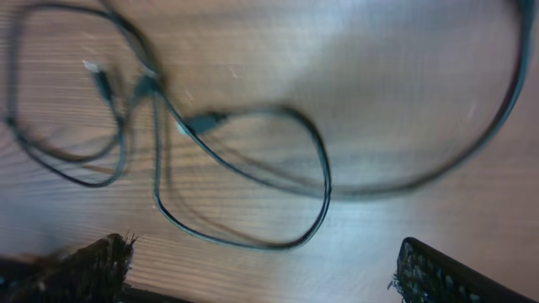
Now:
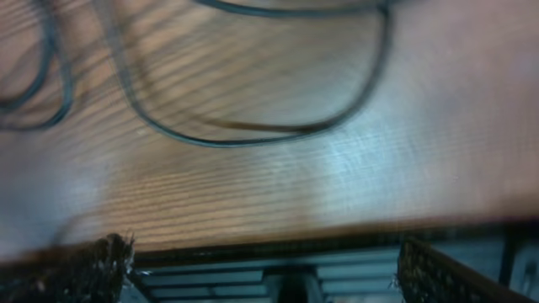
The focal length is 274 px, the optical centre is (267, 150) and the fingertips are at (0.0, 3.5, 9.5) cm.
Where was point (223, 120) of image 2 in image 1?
[211, 219]
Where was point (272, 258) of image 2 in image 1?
out of view
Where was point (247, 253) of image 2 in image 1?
out of view
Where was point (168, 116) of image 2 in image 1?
[174, 204]
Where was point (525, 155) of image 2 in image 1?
out of view
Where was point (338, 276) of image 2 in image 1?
out of view
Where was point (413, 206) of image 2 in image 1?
out of view
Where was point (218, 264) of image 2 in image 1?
out of view
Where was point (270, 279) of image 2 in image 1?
out of view
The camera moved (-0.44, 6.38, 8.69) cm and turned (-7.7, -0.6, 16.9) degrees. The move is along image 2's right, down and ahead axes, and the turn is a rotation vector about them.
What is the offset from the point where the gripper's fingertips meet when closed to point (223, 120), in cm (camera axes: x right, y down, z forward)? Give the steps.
In image 1: (211, 219)
Lens distortion: small
Corrected for the turn = (211, 219) rotated by (7.7, 0.6, -16.9) degrees = (232, 194)
Parallax in y = 194 − 120 = 74 px
Pixels from centre = 194 − 150 = 44 px
Depth = (focal length × move down − pixels from centre × move ahead) / parallax = (274 × 6.38 − 44 × 8.69) / 74 = (1748.12 − 382.36) / 74 = 1365.76 / 74 = 18.5 cm
Right of the camera = (x − centre x) × depth / focal length = (223 − 267) × 18.5 / 274 = -3.0 cm
Down from the camera = (y − centre y) × depth / focal length = (120 − 150) × 18.5 / 274 = -2.0 cm
From the fingertips = (right, down, depth) − fingertips = (-3.0, -2.0, 18.5) − (0.0, 3.5, 9.5) = (-3.0, -5.5, 9.0) cm
Between the fingers? no
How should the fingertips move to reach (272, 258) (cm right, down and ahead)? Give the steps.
In image 1: out of view, so can't triangulate
Depth ≈ 23.5 cm
Right of the camera ≈ 0.5 cm
Down from the camera ≈ 9.4 cm
From the fingertips = (right, down, depth) − fingertips = (0.5, 9.4, 23.5) − (0.0, 3.5, 9.5) = (0.5, 5.9, 14.0) cm
Between the fingers? no
